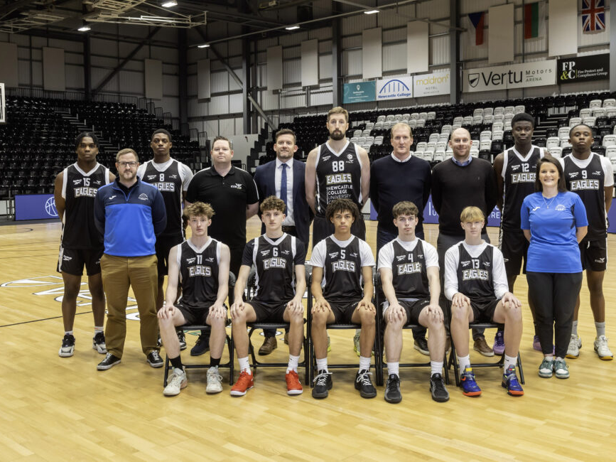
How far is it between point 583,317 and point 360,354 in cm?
298

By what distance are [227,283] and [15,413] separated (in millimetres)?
1493

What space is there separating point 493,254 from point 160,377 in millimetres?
2483

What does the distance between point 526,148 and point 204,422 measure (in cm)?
311

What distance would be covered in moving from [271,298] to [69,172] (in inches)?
78.2

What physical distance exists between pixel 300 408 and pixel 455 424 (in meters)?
0.93

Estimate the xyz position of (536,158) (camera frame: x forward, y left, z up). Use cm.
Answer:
(505, -175, 55)

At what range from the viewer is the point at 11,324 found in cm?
651

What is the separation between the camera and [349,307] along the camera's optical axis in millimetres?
4395

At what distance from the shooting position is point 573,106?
19.4 m

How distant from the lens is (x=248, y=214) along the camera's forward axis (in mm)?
5486

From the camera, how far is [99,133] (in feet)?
89.9

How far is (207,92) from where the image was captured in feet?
102

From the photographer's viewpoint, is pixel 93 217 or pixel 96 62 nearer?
pixel 93 217

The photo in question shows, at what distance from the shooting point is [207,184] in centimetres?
525

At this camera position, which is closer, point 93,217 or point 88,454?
point 88,454

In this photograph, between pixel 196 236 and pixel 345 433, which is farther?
pixel 196 236

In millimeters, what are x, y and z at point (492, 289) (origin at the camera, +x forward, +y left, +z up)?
(4505, -1261, -400)

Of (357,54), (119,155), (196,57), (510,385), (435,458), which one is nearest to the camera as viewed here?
(435,458)

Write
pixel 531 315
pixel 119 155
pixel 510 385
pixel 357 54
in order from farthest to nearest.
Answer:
pixel 357 54, pixel 531 315, pixel 119 155, pixel 510 385

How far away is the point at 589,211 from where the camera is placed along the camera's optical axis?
4908mm

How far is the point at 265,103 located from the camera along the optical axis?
29.0 metres

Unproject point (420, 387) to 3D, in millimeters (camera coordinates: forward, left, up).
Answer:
(4355, -743, -1030)
